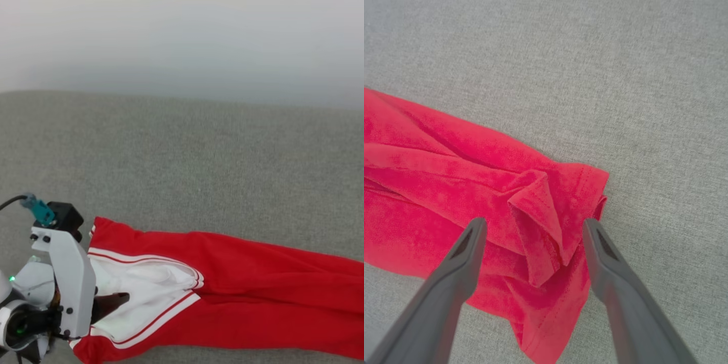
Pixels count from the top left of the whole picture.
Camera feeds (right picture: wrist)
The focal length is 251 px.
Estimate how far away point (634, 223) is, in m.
0.166
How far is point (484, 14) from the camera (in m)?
0.234
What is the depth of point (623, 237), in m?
0.166
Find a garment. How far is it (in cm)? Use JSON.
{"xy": [409, 167], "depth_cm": 17.2}
